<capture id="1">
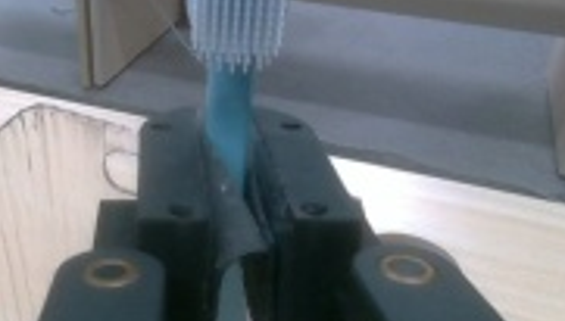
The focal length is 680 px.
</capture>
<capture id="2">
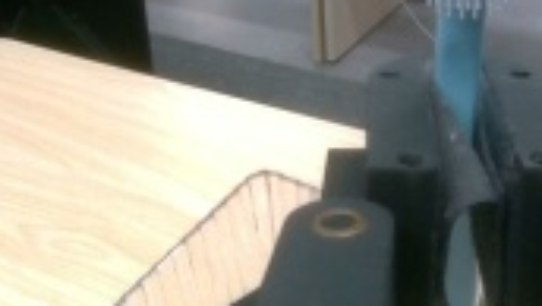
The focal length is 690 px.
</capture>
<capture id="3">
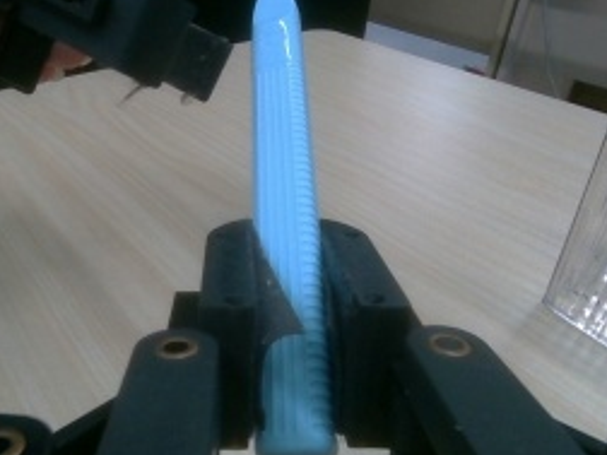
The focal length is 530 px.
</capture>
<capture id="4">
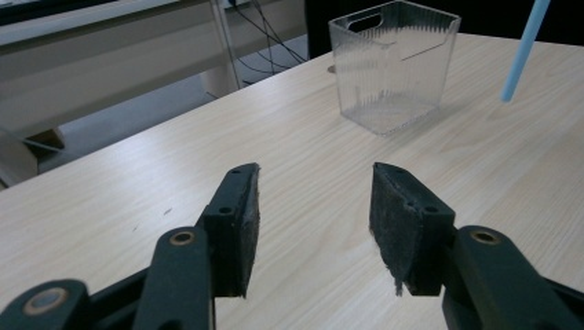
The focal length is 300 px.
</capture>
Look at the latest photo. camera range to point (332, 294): 20 centimeters
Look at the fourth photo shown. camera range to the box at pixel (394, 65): 29 centimeters
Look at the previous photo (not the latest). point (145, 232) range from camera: 27 centimeters
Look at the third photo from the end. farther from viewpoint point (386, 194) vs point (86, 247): point (86, 247)
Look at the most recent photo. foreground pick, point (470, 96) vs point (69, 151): point (470, 96)
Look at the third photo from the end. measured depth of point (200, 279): 23 centimeters
